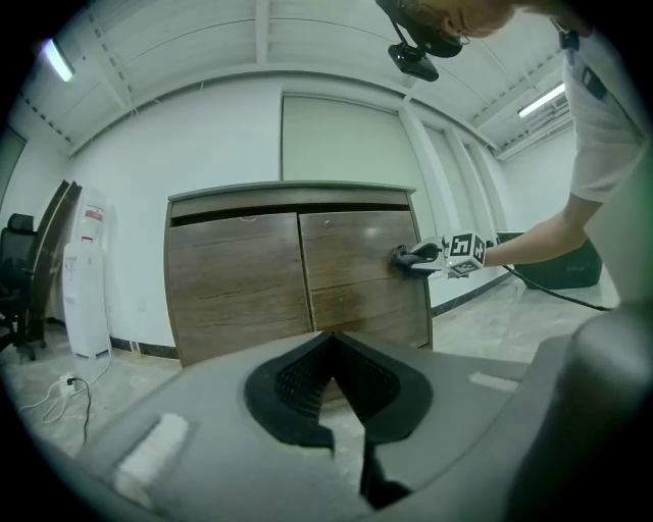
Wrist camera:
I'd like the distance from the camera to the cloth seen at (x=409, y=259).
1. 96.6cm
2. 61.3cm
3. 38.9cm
3
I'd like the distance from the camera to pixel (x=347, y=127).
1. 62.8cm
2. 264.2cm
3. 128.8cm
3
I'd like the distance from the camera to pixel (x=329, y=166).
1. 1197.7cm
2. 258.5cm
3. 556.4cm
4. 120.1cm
4
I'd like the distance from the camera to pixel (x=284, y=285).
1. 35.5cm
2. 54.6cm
1
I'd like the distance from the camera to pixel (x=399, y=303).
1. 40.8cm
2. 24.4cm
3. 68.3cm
1
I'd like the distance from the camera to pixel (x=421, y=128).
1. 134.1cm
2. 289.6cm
1
